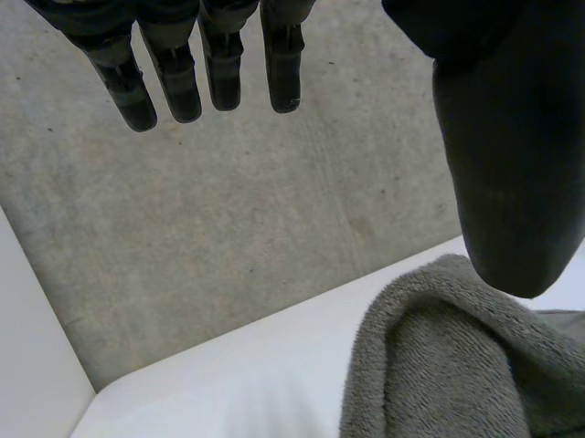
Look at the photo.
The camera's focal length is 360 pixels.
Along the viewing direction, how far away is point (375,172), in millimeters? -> 733 millimeters
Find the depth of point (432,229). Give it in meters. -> 0.771 meters
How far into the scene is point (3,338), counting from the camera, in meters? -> 0.514 meters
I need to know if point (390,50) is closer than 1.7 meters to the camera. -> yep
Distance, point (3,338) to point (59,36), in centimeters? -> 49.8 centimeters
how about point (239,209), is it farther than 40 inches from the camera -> nope
